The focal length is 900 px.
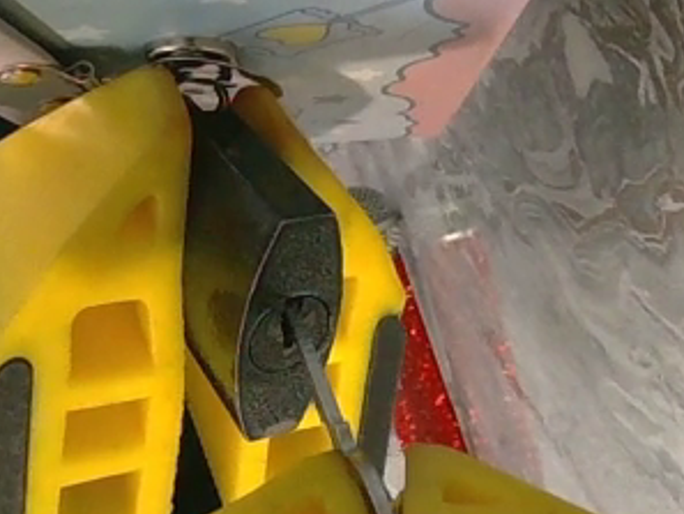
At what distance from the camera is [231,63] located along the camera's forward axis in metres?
0.117

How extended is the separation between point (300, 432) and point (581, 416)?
0.166 metres

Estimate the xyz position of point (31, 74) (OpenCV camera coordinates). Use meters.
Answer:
(-0.041, -0.024, 0.117)

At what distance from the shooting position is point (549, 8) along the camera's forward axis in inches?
7.45

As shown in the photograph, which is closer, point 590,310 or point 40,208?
point 40,208

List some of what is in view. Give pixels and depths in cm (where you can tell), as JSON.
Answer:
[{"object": "padlock", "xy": [259, 277], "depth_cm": 10.7}, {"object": "key", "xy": [323, 402]}]

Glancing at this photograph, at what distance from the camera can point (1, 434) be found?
10.9 cm

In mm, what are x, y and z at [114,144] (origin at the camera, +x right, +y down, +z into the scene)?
(-27, -14, 108)

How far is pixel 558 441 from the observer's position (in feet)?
1.045

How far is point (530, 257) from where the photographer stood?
0.275 meters

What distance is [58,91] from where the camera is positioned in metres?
0.123

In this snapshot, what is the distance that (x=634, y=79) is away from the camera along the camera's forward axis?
0.160m

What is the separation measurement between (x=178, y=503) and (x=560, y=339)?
15.7 cm

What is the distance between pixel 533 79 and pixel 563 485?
180 mm

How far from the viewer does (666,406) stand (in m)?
0.202

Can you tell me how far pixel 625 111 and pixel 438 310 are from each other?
34.6cm

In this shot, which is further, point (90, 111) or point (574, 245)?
point (574, 245)

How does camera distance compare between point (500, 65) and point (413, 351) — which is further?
point (413, 351)
